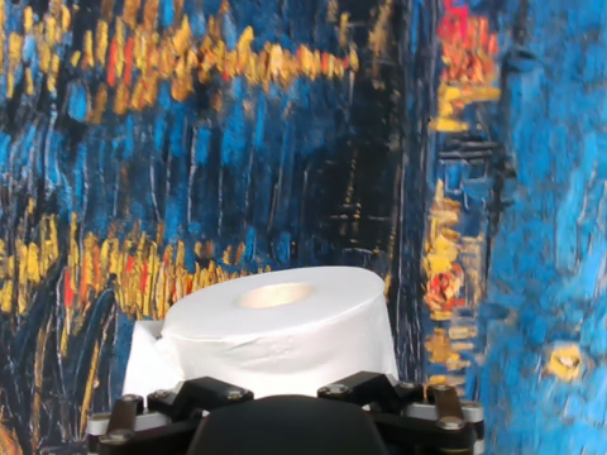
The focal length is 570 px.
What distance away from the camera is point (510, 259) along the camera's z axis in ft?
1.233

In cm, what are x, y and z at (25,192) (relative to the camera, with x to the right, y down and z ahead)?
(-17.5, -2.2, 35.7)

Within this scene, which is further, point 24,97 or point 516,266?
point 516,266

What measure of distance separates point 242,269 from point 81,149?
0.410 feet

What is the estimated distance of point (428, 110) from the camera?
14.27 inches

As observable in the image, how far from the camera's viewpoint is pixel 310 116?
36.0 centimetres

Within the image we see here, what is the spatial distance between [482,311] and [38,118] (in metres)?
0.309

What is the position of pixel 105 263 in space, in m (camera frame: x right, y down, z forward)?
(-0.126, 0.023, 0.361)

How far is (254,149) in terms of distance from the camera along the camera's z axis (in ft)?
1.183

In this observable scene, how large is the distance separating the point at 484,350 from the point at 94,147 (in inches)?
11.20

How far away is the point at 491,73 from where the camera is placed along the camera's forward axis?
1.186 feet

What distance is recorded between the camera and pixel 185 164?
0.359 metres

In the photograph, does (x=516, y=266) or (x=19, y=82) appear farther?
(x=516, y=266)

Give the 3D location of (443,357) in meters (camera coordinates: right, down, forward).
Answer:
(0.093, 0.086, 0.382)

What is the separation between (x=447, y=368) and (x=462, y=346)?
0.058 feet

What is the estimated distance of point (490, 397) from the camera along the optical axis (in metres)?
0.386

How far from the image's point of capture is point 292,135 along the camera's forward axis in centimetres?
36.1

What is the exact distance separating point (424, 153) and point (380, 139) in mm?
30

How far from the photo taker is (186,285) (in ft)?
1.201

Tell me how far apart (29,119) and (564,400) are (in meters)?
0.392
